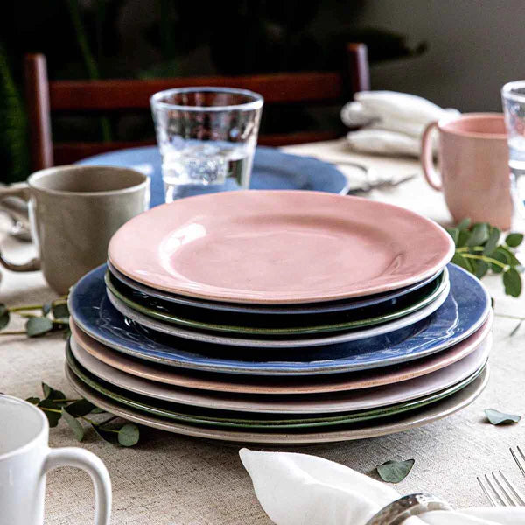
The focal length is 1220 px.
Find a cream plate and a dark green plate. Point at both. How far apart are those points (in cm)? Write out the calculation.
Cream plate: at (297, 439), depth ≈ 75.1 cm
Dark green plate: at (248, 418), depth ≈ 76.2 cm
Offset in the image plane ≈ 3.2 cm
Depth offset = 76.2 - 75.1 = 1.1 cm
Distance = sqrt(offset in the image plane^2 + depth offset^2) = sqrt(3.2^2 + 1.1^2) = 3.4 cm
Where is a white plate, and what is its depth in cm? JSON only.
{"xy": [291, 400], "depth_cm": 76.4}
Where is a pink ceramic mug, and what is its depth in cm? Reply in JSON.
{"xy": [472, 167], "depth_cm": 123.7}
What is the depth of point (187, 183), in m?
1.174
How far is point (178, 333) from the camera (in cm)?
78.2
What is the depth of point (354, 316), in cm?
79.1
